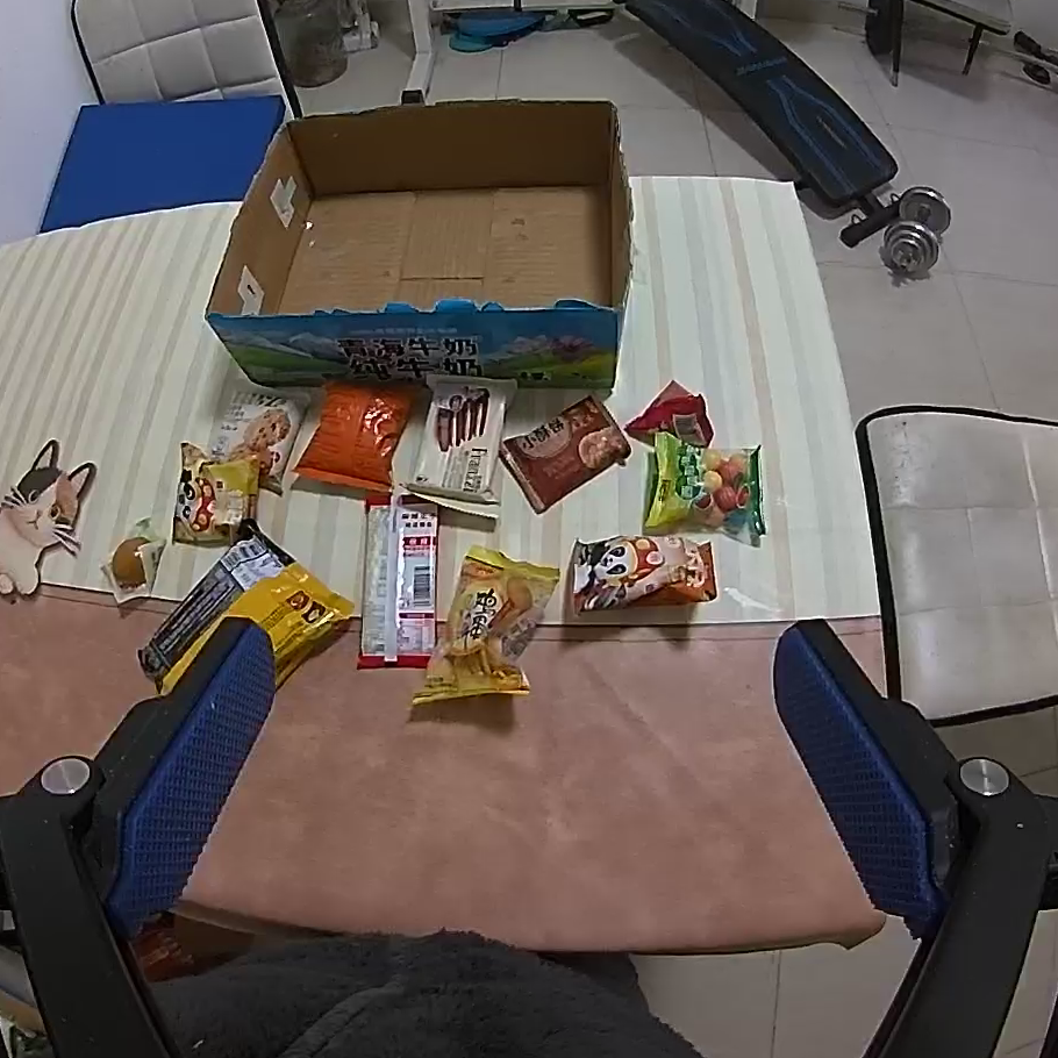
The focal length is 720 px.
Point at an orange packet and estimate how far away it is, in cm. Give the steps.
Position in the image: (356, 435)
Edge pixels: (340, 484), (366, 386)
Size in pixels = √((366 - 340)² + (484 - 386)²) = 101 px
True size ≈ 8.1 cm
Distance = focal length × true size / size in pixels = 720 × 8.1 / 101 = 57.7 cm
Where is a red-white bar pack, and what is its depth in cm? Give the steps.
Position in the image: (402, 580)
Edge pixels: (395, 666), (410, 501)
Size in pixels = √((410 - 395)² + (666 - 501)²) = 166 px
True size ≈ 12.7 cm
Distance = focal length × true size / size in pixels = 720 × 12.7 / 166 = 55.1 cm
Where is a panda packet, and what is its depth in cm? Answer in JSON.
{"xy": [644, 574], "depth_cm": 47.0}
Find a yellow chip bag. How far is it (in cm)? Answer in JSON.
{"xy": [487, 629], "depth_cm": 45.3}
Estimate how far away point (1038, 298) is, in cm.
145.3
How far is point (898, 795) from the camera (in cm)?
7.3
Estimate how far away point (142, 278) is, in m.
0.697
